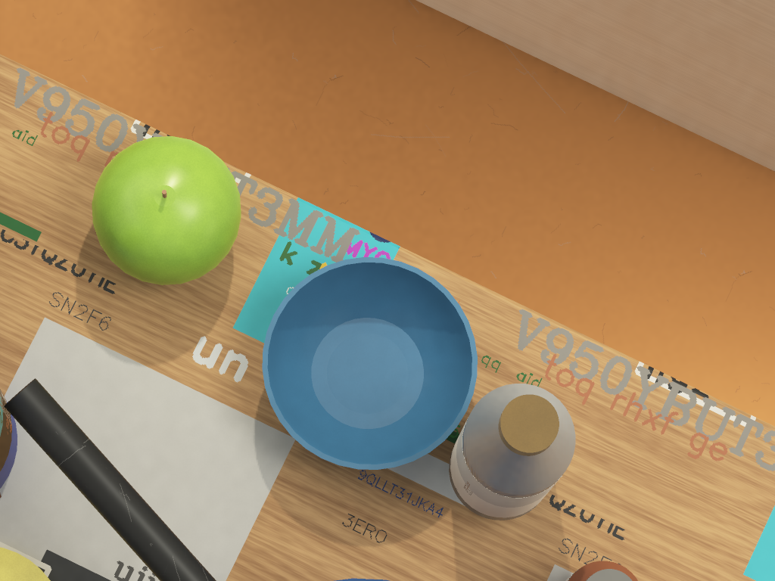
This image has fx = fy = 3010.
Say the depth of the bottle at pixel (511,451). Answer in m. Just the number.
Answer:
1.54
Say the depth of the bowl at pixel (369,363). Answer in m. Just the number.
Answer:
1.72
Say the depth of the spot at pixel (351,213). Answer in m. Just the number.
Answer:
2.43
